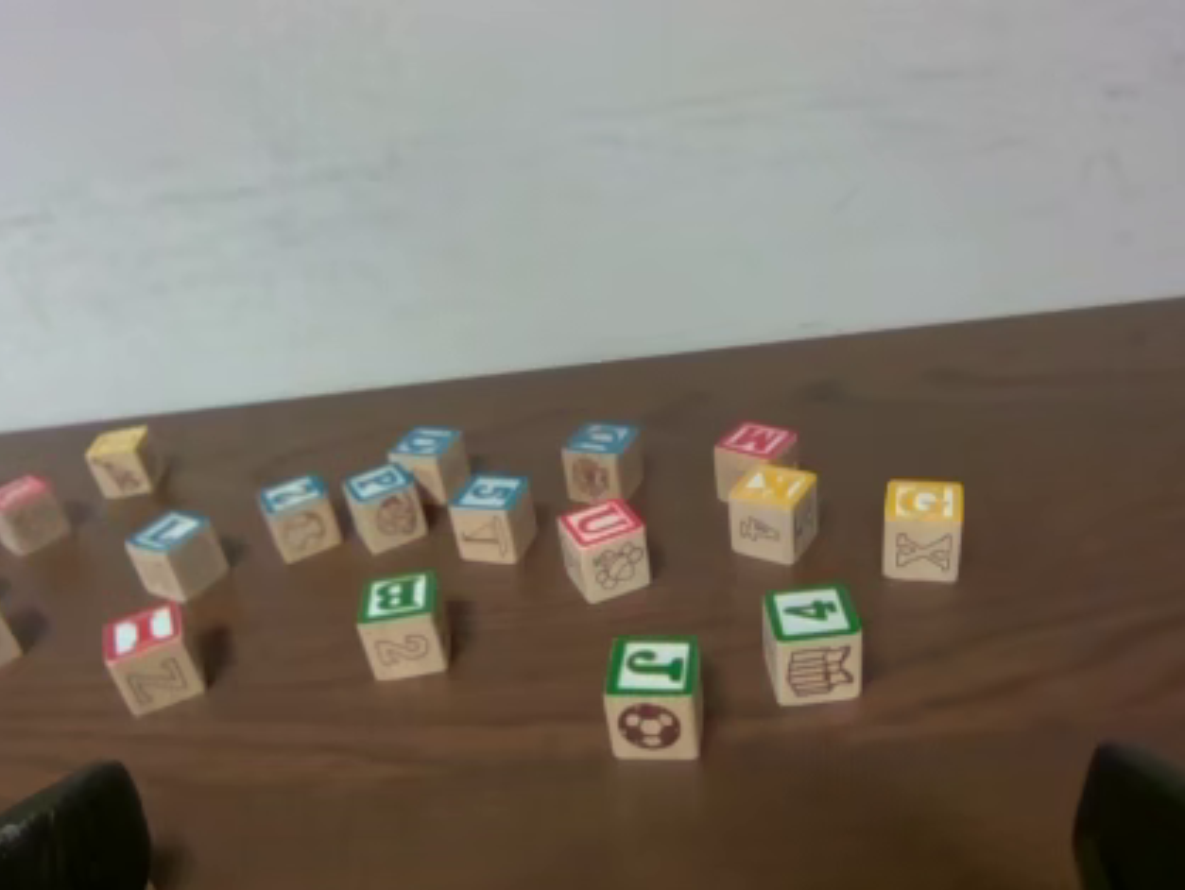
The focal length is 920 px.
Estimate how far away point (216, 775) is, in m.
0.342
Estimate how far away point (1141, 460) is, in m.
0.436
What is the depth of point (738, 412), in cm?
53.6
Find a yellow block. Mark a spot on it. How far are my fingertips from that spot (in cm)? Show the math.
Where the fingertips would meet: at (589, 843), depth ≈ 9.5 cm
Yellow block: at (919, 500), depth ≈ 37.7 cm
Forward = object depth − fingertip depth = 37.7 − 9.5 = 28.2 cm
Right of the fingertips ≈ 13.5 cm
Down from the fingertips ≈ -3.7 cm
Distance = √(forward² + right² + down²) = √(28.2² + 13.5² + (-3.7)²) = 31.5 cm
